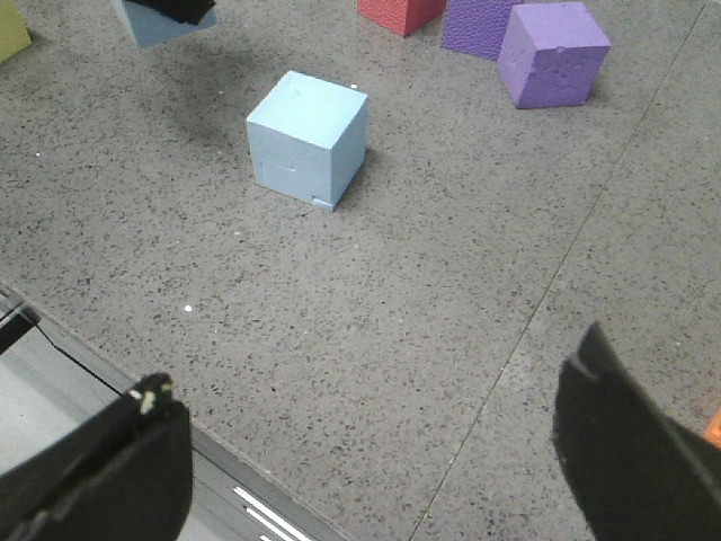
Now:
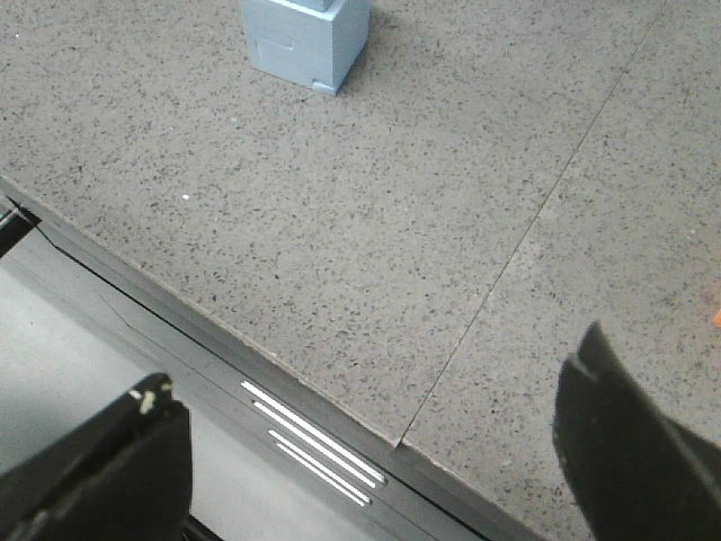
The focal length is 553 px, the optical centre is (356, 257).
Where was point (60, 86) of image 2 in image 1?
[74, 201]
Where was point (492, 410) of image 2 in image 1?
[489, 532]
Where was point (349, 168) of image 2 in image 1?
[346, 279]
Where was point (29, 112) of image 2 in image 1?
[44, 226]
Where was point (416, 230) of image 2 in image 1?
[410, 341]
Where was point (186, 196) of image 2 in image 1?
[188, 308]
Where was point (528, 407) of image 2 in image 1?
[525, 528]
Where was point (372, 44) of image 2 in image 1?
[368, 163]
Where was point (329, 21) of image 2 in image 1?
[328, 150]
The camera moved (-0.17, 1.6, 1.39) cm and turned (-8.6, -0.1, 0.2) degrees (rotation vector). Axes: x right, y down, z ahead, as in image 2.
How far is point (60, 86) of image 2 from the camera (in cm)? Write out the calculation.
Same point in image 1: (74, 201)
Lens distortion: small
With the camera's turn undone = (74, 201) rotated by (8.6, 0.1, -0.2) degrees = (67, 116)
Shift in y = 116 - 86 = 30 px
Pixels from centre = 116 - 257 = -141 px
Depth = (focal length × move down - pixels from centre × move ahead) / shift = (553 × 1.6 - (-141) × 1.39) / 30 = (884.8 - (-195.99)) / 30 = 1080.79 / 30 = 36.0 cm
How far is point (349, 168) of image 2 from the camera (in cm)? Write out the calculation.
Same point in image 1: (346, 279)
Lens distortion: small
With the camera's turn undone = (346, 279) rotated by (8.6, 0.1, -0.2) degrees = (347, 196)
Shift in y = 196 - 168 = 28 px
Pixels from centre = 196 - 257 = -61 px
Depth = (focal length × move down - pixels from centre × move ahead) / shift = (553 × 1.6 - (-61) × 1.39) / 28 = (884.8 - (-84.79)) / 28 = 969.59 / 28 = 34.6 cm
